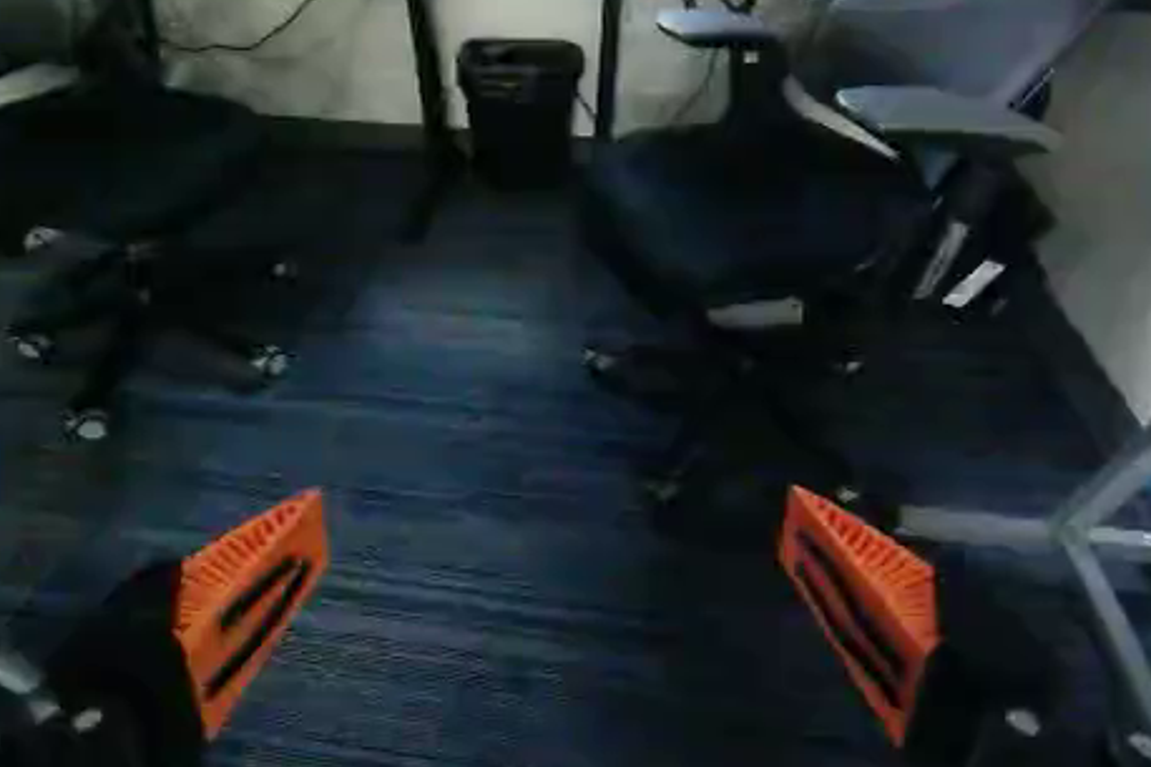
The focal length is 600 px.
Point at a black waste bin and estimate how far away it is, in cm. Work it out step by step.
Pixel: (518, 81)
Edge pixels: (468, 114), (571, 114)
Apparent span = 571 - 468 = 103 px
Actual span ≈ 31.8 cm
Distance from the camera = focal length * actual span / apparent span = 600 * 31.8 / 103 = 185.2 cm
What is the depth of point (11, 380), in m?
1.39
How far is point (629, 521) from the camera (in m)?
1.15
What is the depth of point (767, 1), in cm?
166.7
